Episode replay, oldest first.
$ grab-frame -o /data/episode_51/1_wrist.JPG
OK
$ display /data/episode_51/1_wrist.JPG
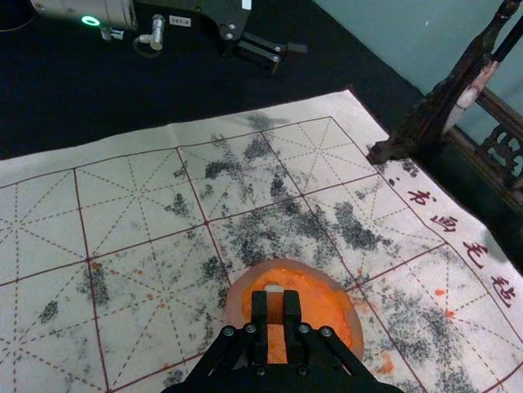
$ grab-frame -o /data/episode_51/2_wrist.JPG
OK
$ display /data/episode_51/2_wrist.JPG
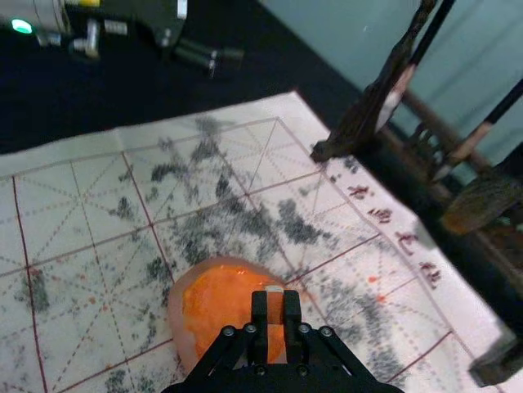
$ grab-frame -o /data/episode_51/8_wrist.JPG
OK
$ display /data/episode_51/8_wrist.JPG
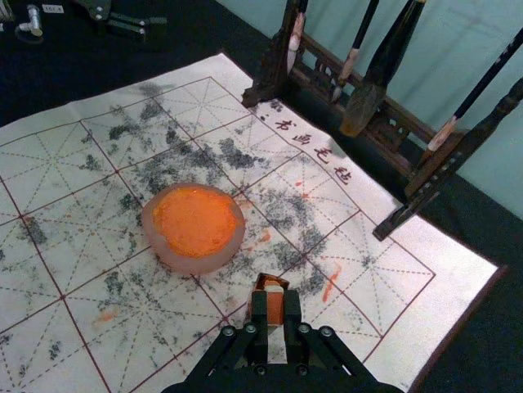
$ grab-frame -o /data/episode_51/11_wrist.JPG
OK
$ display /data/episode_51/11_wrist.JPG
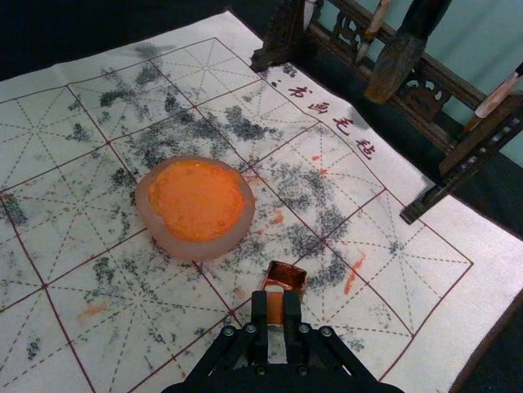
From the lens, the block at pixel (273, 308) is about 15.3 cm away.
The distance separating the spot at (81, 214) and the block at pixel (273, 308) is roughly 19.8 cm.
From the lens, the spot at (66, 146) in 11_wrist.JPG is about 30.4 cm away.
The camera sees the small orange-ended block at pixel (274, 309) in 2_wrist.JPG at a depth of 15.2 cm.
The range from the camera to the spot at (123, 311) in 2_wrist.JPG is 24.3 cm.
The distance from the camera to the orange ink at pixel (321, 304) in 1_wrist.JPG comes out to 23.7 cm.
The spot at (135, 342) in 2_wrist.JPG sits 23.1 cm from the camera.
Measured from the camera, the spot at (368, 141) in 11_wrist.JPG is 35.1 cm away.
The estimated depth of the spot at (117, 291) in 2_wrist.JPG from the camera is 25.1 cm.
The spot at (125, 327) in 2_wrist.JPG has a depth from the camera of 23.6 cm.
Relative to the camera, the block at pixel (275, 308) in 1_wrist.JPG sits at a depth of 15.2 cm.
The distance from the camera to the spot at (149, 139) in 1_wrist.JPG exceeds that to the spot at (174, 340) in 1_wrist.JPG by 11.4 cm.
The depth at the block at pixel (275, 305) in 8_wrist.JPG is 15.3 cm.
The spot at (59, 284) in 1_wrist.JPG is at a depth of 24.0 cm.
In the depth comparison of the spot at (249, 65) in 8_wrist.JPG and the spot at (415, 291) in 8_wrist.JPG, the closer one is the spot at (415, 291) in 8_wrist.JPG.
